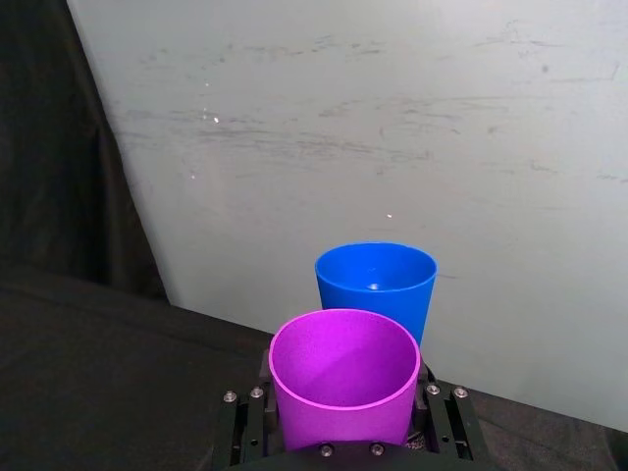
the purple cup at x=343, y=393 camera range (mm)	164
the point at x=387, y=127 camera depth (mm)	542
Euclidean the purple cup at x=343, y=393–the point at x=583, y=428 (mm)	259
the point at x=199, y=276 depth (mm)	893
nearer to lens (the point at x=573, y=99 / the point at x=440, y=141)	point at x=573, y=99
